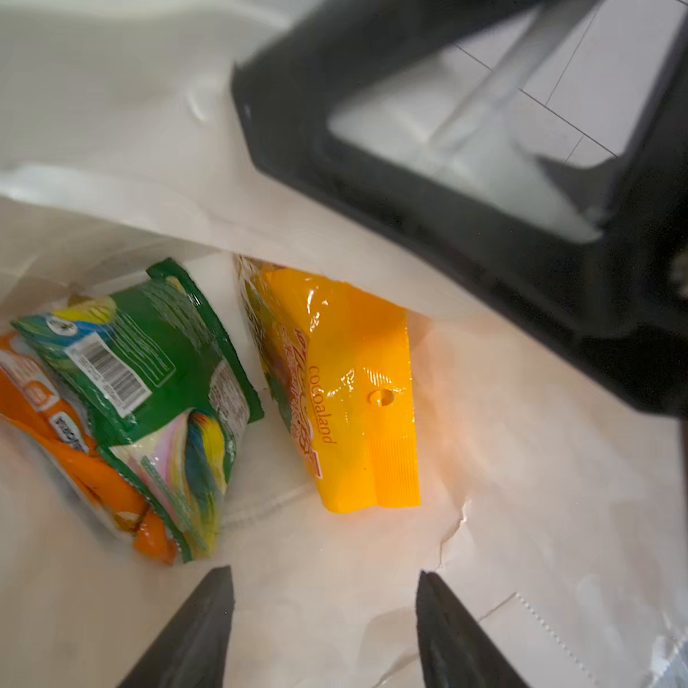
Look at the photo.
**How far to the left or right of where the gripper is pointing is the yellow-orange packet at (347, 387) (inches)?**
Just about 0.4 in to the right.

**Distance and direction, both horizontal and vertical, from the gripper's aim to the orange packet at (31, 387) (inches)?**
About 4.7 in to the left and 0.3 in up.

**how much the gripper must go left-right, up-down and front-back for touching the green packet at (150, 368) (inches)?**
The move is 3.1 in to the left, 0.3 in up and 3.8 in forward.

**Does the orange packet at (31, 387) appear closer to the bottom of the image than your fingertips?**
No.

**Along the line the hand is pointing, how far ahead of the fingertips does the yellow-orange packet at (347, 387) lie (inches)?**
3.1 in or so.

